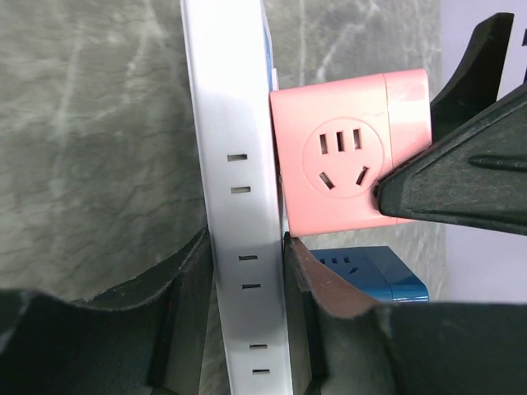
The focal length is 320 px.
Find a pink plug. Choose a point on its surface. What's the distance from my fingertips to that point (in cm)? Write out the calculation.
Where the fingertips would meet: pixel (249, 238), depth ≈ 14.9 cm
Pink plug: pixel (346, 156), depth ≈ 12.2 cm
Ahead = object depth − fingertip depth = 12.2 − 14.9 = -2.7 cm
Right of the fingertips ≈ 3.8 cm
Down from the fingertips ≈ -3.4 cm
Distance = √(ahead² + right² + down²) = √((-2.7)² + 3.8² + (-3.4)²) = 5.8 cm
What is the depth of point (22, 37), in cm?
12.6
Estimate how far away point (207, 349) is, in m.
0.20
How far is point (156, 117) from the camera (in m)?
0.17
